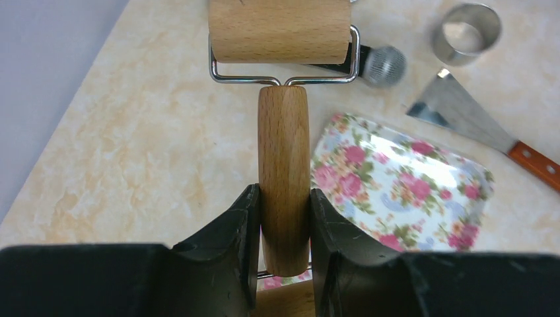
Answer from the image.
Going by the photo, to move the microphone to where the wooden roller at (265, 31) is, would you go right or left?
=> Left
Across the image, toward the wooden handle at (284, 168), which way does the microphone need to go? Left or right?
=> Left
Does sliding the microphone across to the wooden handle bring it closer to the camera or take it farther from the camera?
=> Closer
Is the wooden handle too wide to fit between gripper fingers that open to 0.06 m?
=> No
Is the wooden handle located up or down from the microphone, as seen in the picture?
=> Down
